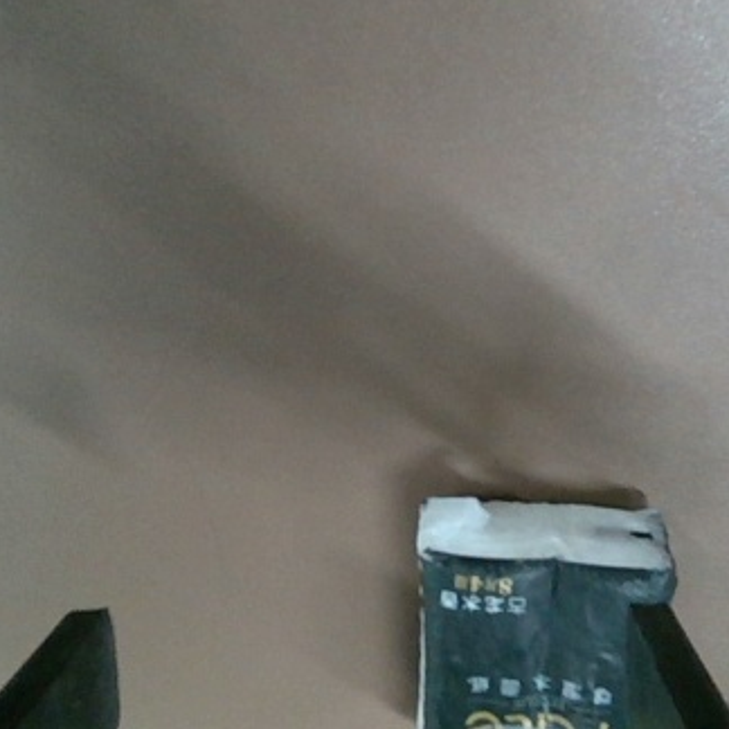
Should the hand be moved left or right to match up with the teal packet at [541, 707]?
For the teal packet at [541, 707], it's right.
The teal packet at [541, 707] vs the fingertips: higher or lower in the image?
The teal packet at [541, 707] is lower in the image.
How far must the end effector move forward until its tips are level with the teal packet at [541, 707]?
Estimated 0.017 metres.
